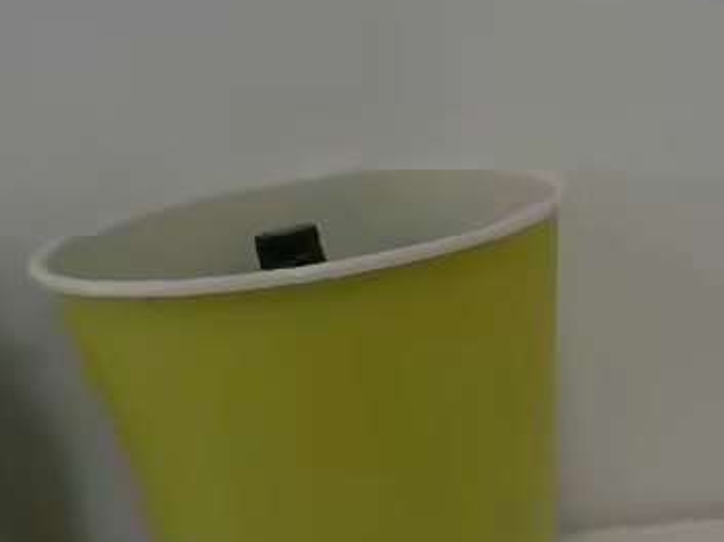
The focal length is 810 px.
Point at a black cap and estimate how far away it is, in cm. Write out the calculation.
Position in the image: (290, 247)
Edges: (257, 254), (320, 241)
Size in the image = √((320 - 257)² + (254 - 241)²) = 64 px
Real size ≈ 3.0 cm
Distance = focal length · real size / size in the image = 810 · 3.0 / 64 = 38.0 cm
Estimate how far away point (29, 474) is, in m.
0.474
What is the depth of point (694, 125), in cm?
40.8
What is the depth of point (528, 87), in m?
0.396
